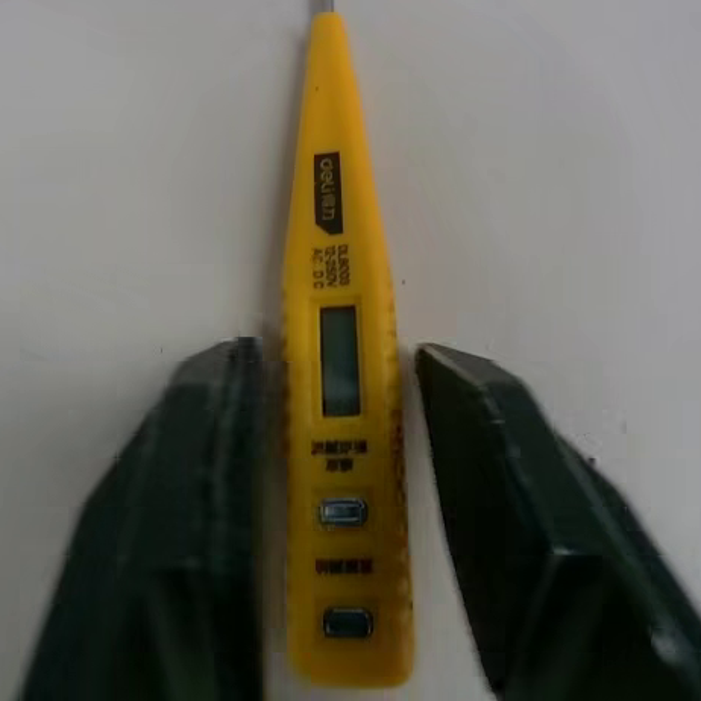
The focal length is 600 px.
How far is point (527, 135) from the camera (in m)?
0.11
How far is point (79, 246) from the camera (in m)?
0.10
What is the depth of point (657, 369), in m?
0.10
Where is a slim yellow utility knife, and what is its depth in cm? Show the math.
Pixel: (349, 586)
Edge pixels: (284, 335), (395, 329)
Size in the image = √((395 − 284)² + (335 − 329)²) = 111 px
True size ≈ 1.7 cm
Depth = focal length × true size ÷ size in the image = 600 × 1.7 ÷ 111 = 9.2 cm
